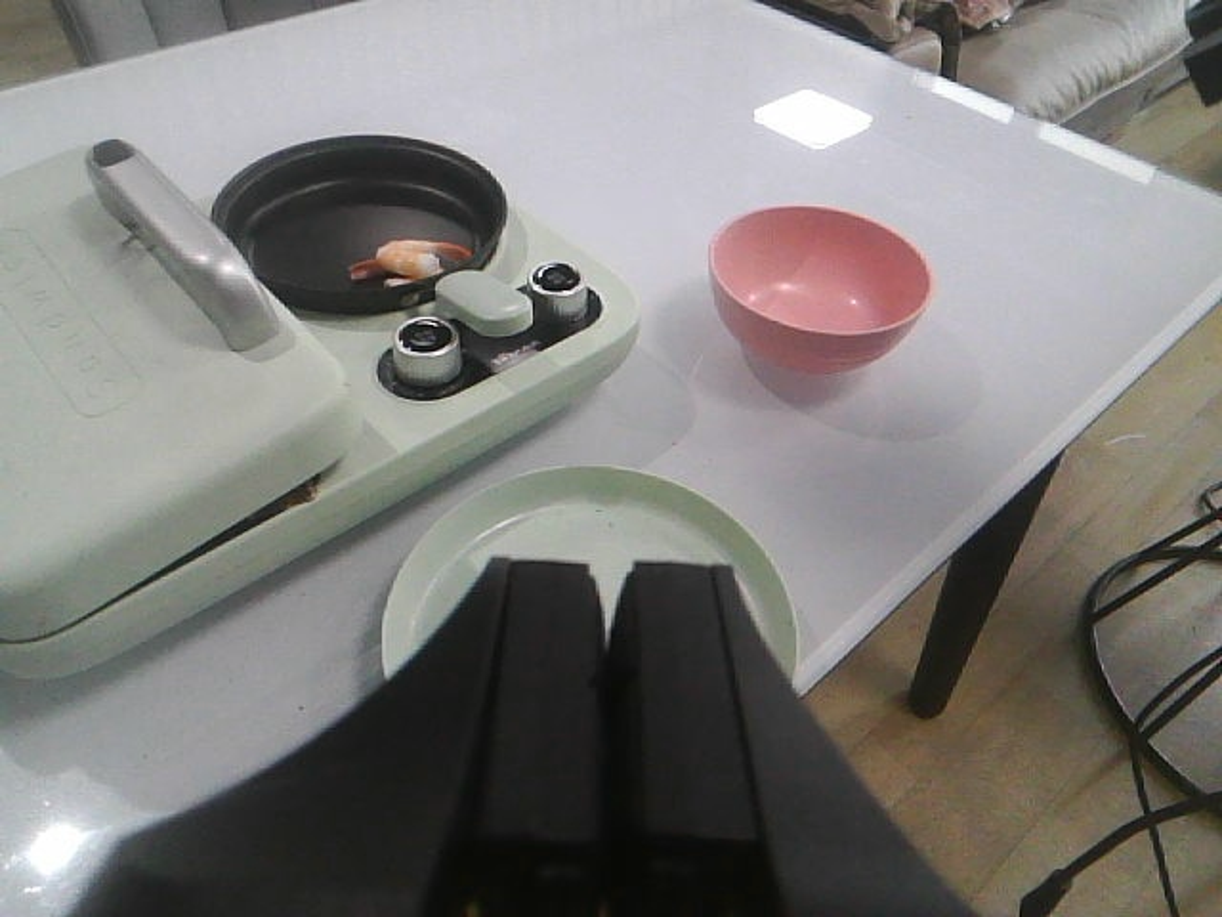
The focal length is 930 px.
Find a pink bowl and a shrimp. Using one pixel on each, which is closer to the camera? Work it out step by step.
Pink bowl: at (821, 287), depth ≈ 61.5 cm
Shrimp: at (405, 258), depth ≈ 52.1 cm
Depths: 52.1 < 61.5
Answer: shrimp
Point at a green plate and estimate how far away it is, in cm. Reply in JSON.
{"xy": [604, 520], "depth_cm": 48.3}
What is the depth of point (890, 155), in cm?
79.5
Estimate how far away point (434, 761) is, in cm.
7.4
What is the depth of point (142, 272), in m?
0.435
